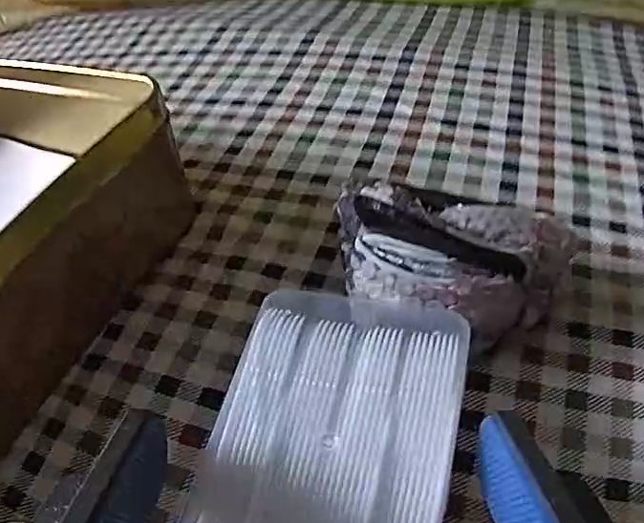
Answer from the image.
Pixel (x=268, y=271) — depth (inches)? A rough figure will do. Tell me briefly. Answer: Roughly 7 inches from the viewpoint.
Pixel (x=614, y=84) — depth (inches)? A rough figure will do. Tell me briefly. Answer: Roughly 10 inches from the viewpoint.
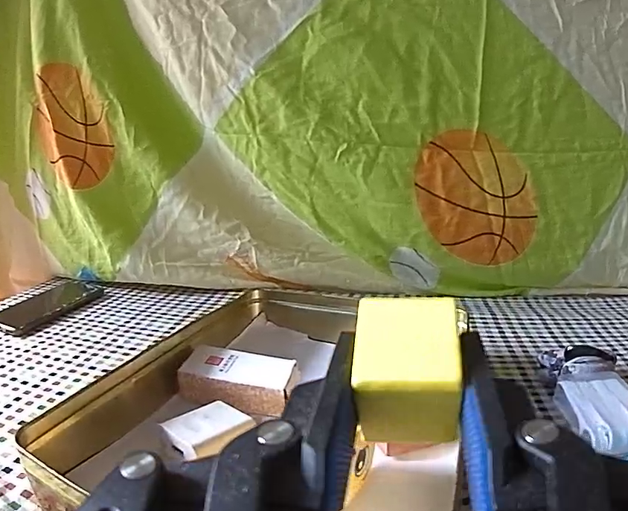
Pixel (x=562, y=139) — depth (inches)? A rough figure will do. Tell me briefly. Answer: Roughly 19 inches from the viewpoint.
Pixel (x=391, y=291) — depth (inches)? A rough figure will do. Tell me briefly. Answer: Roughly 22 inches from the viewpoint.
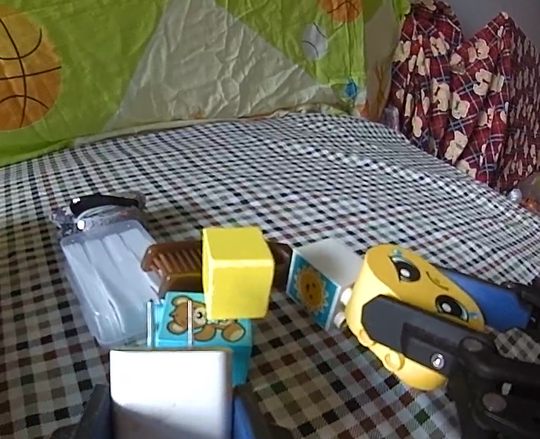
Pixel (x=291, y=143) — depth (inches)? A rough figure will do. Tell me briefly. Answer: Roughly 19 inches from the viewpoint.
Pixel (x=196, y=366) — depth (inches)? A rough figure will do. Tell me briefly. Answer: Roughly 4 inches from the viewpoint.
